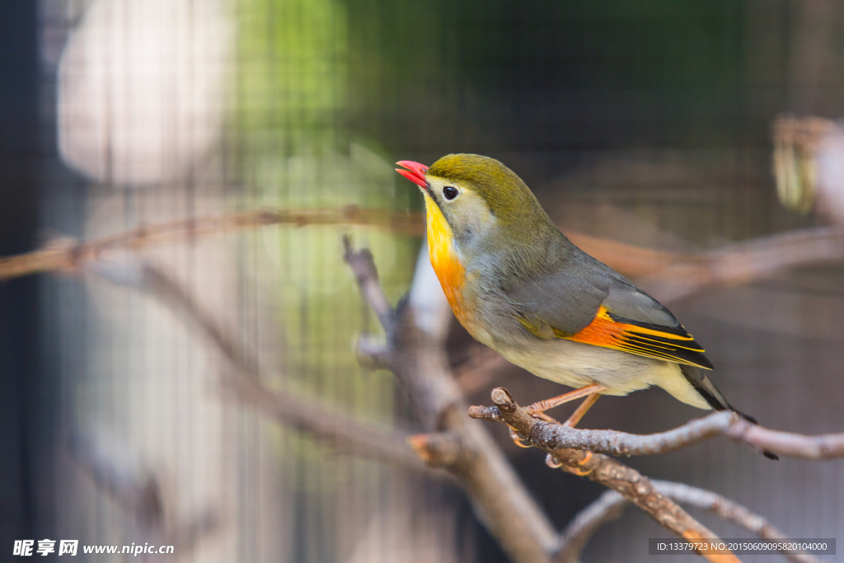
farther from viewpoint the bird at pixel column 548, row 295 vs the spot at column 425, row 335: the spot at column 425, row 335
the spot at column 466, row 229 z distance from camera: 26.1 centimetres
the spot at column 457, row 284 camera distance: 25.9 centimetres
the spot at column 540, row 309 distance to camera: 25.6 centimetres
